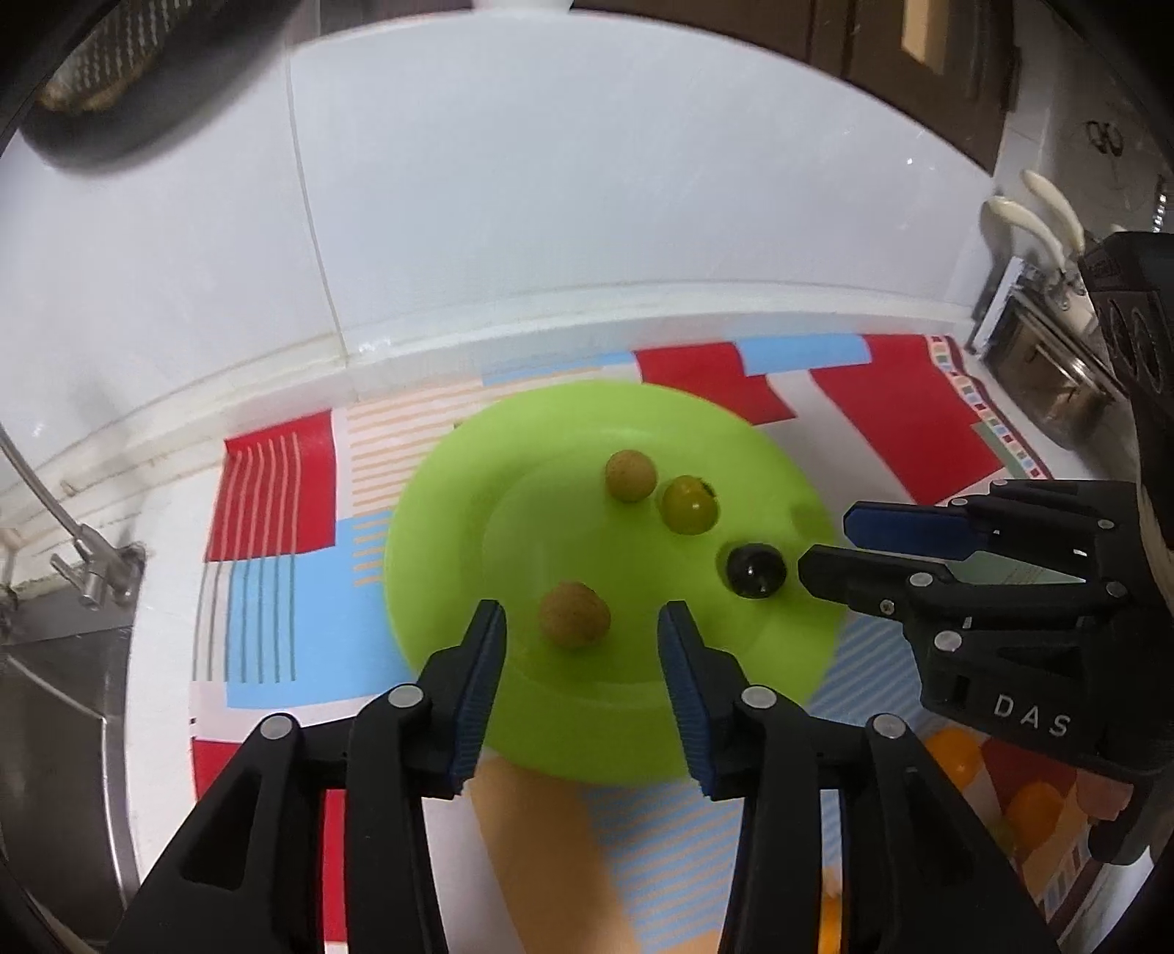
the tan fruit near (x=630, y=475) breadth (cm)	2.6
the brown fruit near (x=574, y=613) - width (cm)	2.8
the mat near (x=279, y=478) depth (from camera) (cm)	23.0
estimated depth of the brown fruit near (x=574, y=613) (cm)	16.7
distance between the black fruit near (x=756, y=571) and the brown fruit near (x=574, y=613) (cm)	8.0
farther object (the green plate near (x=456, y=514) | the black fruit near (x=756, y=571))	green plate
